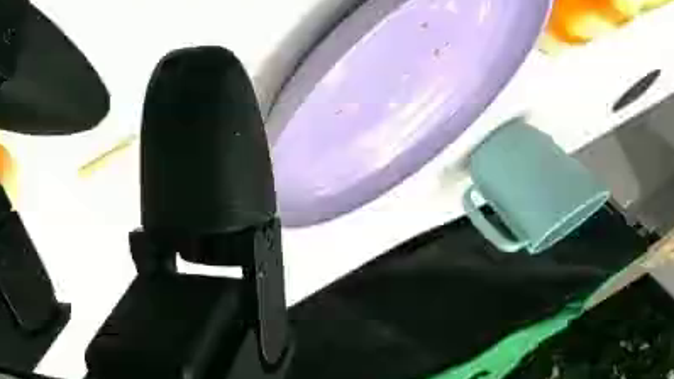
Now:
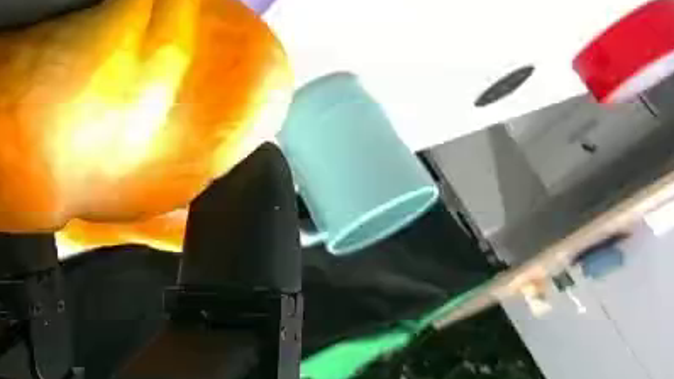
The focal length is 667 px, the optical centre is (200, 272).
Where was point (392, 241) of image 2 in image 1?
hidden
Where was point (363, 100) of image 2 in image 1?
[536, 136]
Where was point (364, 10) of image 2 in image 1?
[533, 77]
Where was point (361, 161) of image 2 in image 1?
[547, 181]
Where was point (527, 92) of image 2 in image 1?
[656, 89]
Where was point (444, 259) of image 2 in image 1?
[595, 241]
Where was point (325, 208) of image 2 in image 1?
[524, 223]
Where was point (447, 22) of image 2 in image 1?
[590, 64]
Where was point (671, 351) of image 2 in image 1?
out of view
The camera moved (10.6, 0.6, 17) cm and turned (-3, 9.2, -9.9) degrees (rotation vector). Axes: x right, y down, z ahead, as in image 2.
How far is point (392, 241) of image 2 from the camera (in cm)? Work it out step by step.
Match in image 1: hidden, so can't triangulate
Depth ≈ 102.8 cm
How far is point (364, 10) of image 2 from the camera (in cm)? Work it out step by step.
Match in image 1: (533, 77)
Lens distortion: small
Corrected for the turn = (533, 77) rotated by (3, -9.2, 9.9) degrees = (441, 102)
Shift in y = 102 − 10 = 92 px
Pixels from centre = 102 − 272 = -170 px
Depth = (focal length × move down − pixels from centre × move ahead) / shift = (667 × 0.6 − (-170) × 17) / 92 = (400.2 − (-2890)) / 92 = 3290.2 / 92 = 35.8 cm
